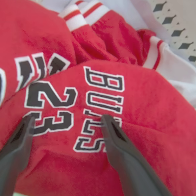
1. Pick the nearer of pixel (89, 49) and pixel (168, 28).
pixel (89, 49)
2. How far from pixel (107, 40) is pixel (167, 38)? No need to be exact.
~0.05 metres
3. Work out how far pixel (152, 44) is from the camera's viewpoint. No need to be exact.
~0.15 metres
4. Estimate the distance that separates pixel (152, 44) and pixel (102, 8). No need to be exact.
~0.05 metres
